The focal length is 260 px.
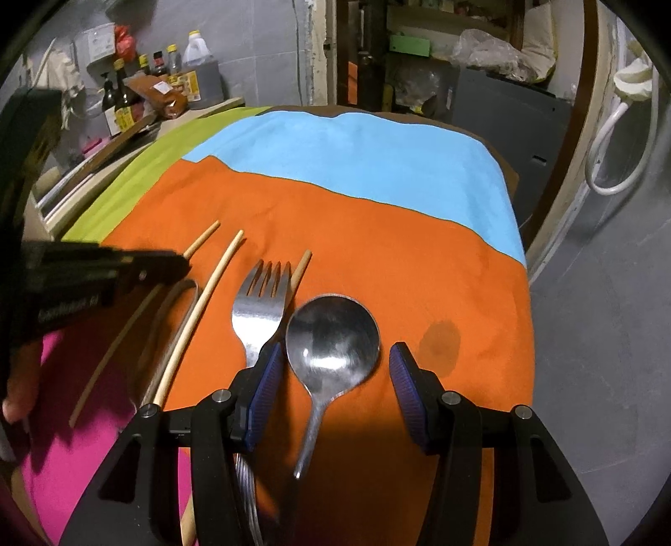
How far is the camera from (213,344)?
119 mm

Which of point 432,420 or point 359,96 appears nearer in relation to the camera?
point 432,420

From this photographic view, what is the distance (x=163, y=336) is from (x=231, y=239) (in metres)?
0.08

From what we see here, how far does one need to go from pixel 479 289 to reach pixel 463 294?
0.040 feet

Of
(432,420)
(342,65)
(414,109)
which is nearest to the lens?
(432,420)

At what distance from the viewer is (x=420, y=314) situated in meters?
0.13

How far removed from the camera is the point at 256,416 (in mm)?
71

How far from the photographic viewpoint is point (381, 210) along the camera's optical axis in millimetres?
172

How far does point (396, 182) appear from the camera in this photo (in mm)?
191

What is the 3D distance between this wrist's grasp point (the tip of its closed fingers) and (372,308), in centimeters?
3.0

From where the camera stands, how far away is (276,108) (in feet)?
1.15

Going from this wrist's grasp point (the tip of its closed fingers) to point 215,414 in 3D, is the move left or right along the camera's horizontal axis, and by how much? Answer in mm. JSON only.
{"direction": "left", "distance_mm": 36}

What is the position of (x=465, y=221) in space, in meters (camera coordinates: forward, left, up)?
(0.161, -0.093, 0.041)

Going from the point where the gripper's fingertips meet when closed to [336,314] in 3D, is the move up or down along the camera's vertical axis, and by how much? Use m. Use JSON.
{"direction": "up", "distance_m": 0.021}

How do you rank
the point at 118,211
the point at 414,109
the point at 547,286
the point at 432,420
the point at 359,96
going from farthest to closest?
the point at 414,109 > the point at 359,96 > the point at 547,286 > the point at 118,211 > the point at 432,420

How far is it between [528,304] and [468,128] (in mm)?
886

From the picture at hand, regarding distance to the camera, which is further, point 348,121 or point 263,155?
point 348,121

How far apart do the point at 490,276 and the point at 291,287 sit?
4.63 inches

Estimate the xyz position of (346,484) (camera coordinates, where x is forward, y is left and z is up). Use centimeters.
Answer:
(8.0, -0.5, -8.2)

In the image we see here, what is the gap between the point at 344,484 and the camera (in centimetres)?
8.0

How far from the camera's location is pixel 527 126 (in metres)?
0.60

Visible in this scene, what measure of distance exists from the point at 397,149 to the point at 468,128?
769 millimetres

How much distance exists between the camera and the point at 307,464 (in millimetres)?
85

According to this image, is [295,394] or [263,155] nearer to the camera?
[295,394]

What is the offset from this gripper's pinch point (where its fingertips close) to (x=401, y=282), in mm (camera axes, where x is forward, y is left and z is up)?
(9, -37, 35)

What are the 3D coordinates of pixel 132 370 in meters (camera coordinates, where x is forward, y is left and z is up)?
(0.107, 0.113, -0.051)

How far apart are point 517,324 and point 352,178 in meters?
0.16
